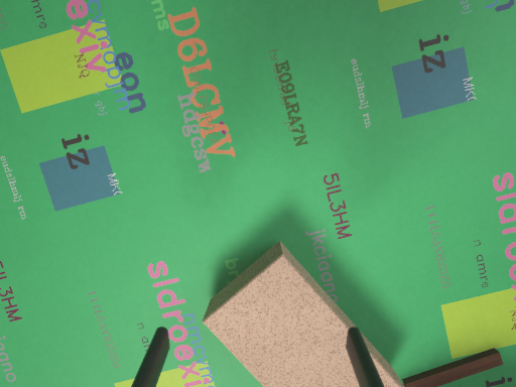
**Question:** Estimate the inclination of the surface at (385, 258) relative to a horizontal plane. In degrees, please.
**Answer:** Approx. 0°.

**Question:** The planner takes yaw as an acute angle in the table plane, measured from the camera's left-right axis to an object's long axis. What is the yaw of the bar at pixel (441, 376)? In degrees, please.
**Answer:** Approx. 21°.

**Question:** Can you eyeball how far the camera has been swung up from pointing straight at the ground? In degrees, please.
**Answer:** Approx. 6°.

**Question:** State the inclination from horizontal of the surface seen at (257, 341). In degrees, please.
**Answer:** Approx. 0°.

